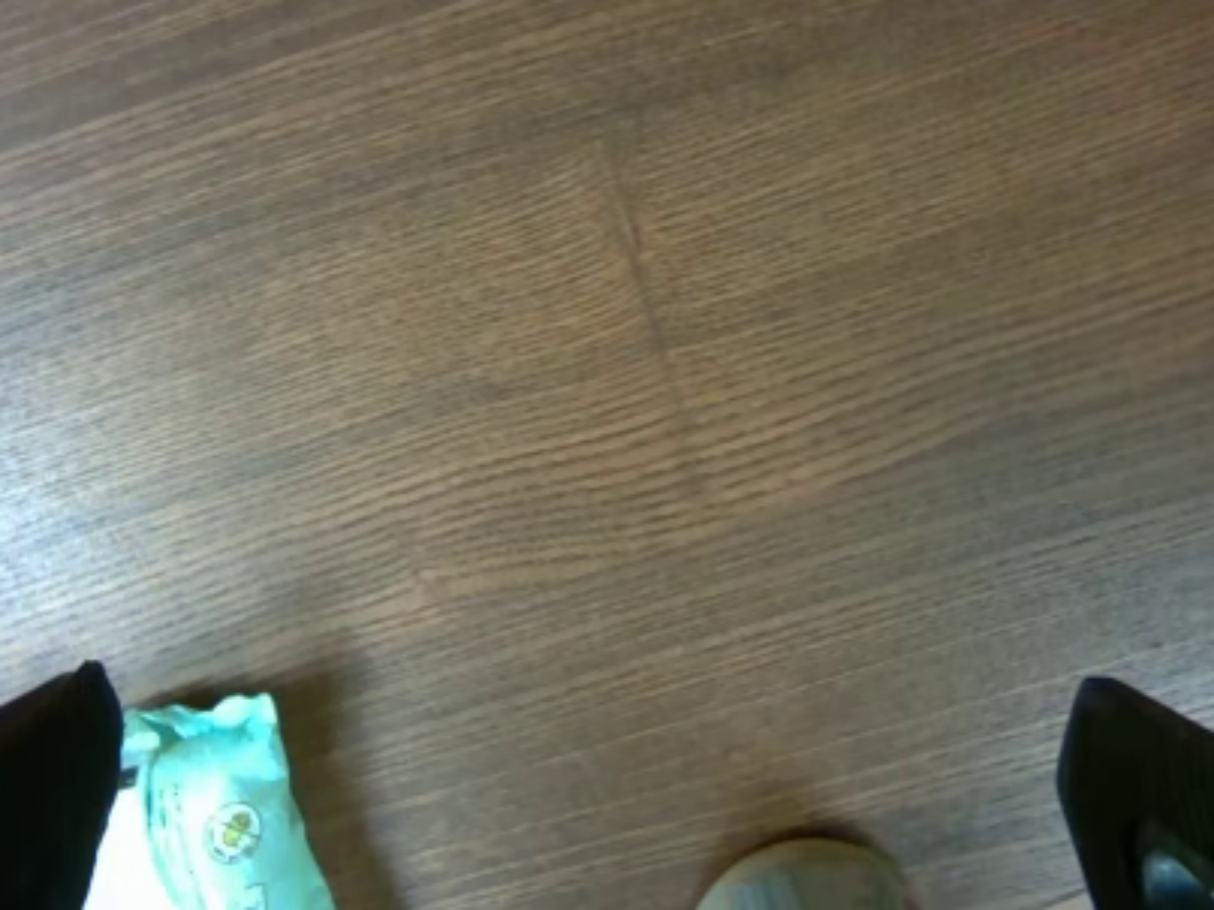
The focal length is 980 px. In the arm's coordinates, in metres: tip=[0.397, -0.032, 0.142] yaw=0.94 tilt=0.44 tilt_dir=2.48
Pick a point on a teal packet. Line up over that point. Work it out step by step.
Teal packet: at (209, 815)
Spot straight below the gripper: (584, 512)
Error right in the image: about -0.083 m
Error up in the image: about -0.063 m
Image right, in the arm's axes = (cos(yaw), sin(yaw)) = (cos(0.94), sin(0.94)) = (0.590, 0.808)
Image up, in the arm's axes = (-sin(yaw), cos(yaw)) = (-0.808, 0.590)
Move = error right * image right + error up * image up = -0.083 * (0.590, 0.808) + (-0.063) * (-0.808, 0.590) = (0.002, -0.104) m
New position = tip + move = (0.397, -0.032) + (0.002, -0.104) = (0.399, -0.136) m
Length of the move = sqrt(0.002^2 + (-0.104)^2) = 0.104 m
Already lined up (within 0.02 m)? 0.104 >= 0.02, so no
